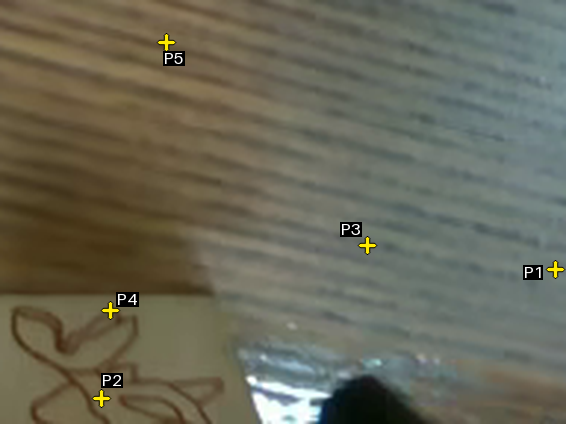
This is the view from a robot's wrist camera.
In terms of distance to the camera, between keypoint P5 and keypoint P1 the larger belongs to keypoint P1.
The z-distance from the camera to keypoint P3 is 11.6 cm.
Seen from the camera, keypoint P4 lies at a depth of 10.8 cm.
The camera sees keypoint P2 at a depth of 9.7 cm.
